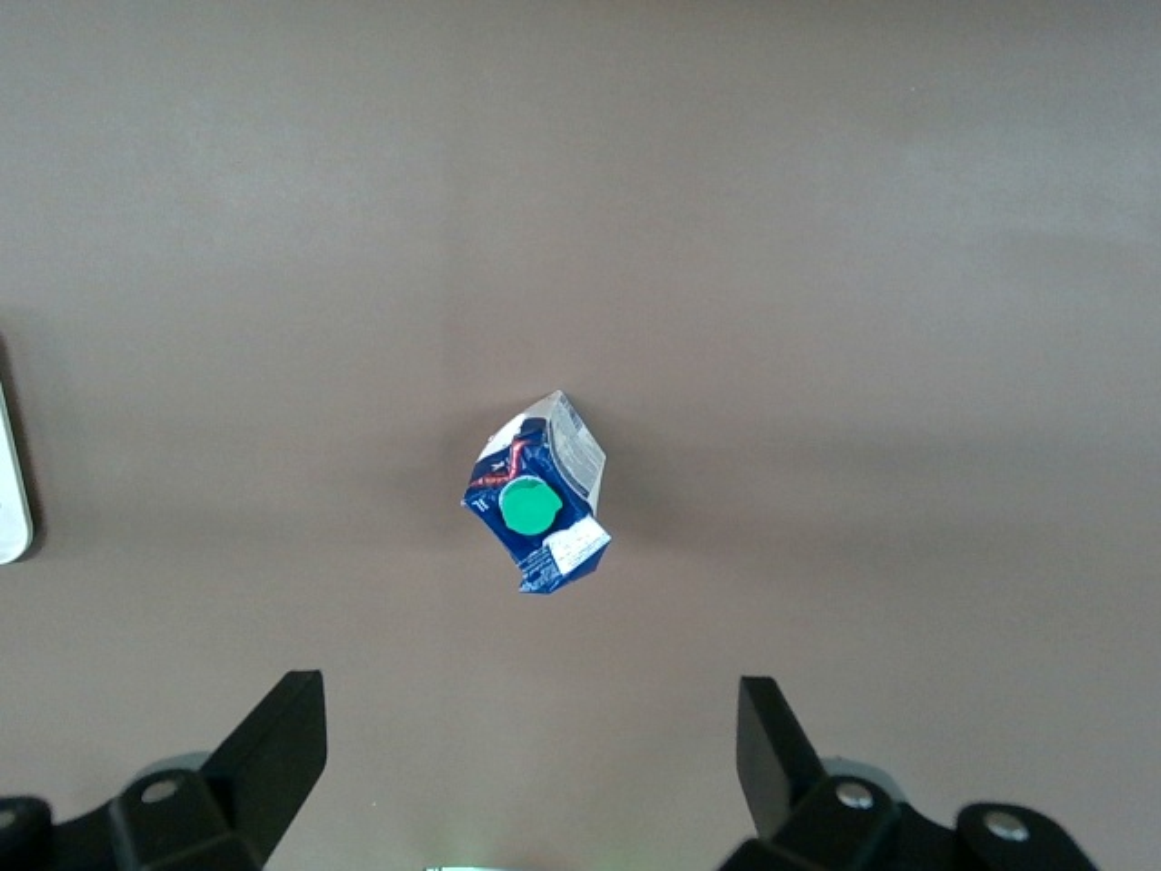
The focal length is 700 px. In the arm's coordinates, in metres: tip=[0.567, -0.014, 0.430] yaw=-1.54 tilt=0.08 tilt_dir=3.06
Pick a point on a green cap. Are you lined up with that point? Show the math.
Green cap: at (530, 503)
Spot straight below the gripper: (570, 418)
Gap right in the picture ~ -0.020 m
Gap up in the picture ~ -0.021 m
Picture right, in the arm's axes = (cos(yaw), sin(yaw)) = (cos(-1.54), sin(-1.54)) = (0.031, -1.000)
Picture up, in the arm's axes = (-sin(yaw), cos(yaw)) = (1.000, 0.031)
Move = gap right * picture right + gap up * picture up = -0.020 * (0.031, -1.000) + (-0.021) * (1.000, 0.031) = (-0.022, 0.019) m
Goal = tip + move = (0.567, -0.014) + (-0.022, 0.019) = (0.545, 0.005) m
Distance to move = sqrt((-0.022)**2 + 0.019**2) = 0.029 m
Lined up (within 0.02 m)? 0.029 >= 0.02, so no
